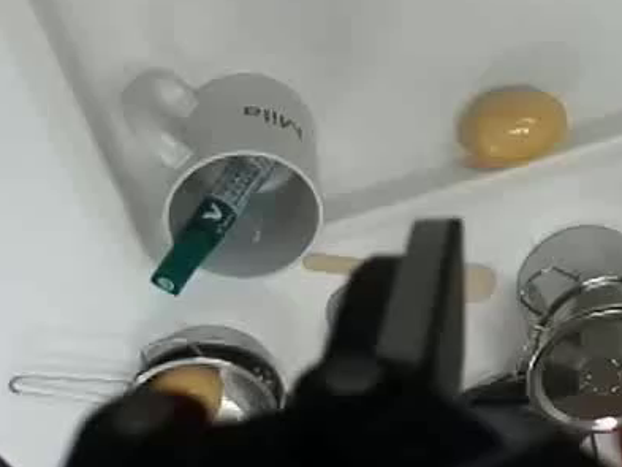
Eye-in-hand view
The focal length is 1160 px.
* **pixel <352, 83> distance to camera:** 27 inches.
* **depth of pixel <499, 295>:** 30 inches.
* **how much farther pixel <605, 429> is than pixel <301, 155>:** 5 inches.
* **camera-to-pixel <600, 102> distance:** 28 inches.
